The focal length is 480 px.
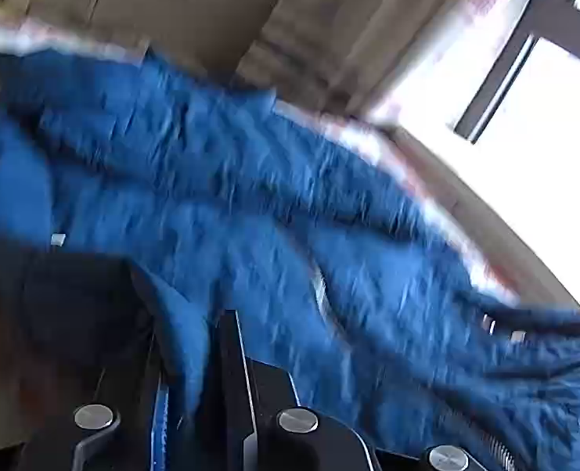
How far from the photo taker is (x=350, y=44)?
1135mm

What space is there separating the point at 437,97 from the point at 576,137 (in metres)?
0.50

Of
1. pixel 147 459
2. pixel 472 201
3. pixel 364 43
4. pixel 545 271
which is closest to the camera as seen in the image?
pixel 147 459

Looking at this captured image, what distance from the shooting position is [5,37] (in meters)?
0.48

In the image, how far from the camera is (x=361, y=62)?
1.05 metres

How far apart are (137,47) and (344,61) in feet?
1.81

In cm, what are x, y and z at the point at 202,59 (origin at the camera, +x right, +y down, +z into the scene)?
(-26.3, -55.1, 142.7)

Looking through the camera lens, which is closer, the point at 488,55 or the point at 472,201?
the point at 472,201

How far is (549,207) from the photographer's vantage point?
1.16 meters

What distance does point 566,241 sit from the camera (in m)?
0.99

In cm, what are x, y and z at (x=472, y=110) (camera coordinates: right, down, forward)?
(54.6, -35.1, 131.8)

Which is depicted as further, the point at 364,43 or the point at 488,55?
the point at 488,55

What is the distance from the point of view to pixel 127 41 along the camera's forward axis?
118.3 cm

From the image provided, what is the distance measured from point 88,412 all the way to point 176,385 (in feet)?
0.08

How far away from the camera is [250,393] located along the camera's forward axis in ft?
0.30

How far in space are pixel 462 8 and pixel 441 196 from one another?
0.35 meters

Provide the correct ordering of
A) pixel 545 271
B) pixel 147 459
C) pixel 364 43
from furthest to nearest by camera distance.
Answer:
1. pixel 364 43
2. pixel 545 271
3. pixel 147 459

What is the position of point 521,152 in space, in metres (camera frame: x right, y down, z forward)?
(0.664, -0.220, 1.244)

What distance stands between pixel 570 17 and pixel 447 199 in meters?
0.75

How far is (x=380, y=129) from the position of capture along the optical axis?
0.94m

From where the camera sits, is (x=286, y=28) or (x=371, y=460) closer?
(x=371, y=460)

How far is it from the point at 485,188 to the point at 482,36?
292 millimetres

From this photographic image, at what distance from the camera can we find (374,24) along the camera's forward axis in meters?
1.02
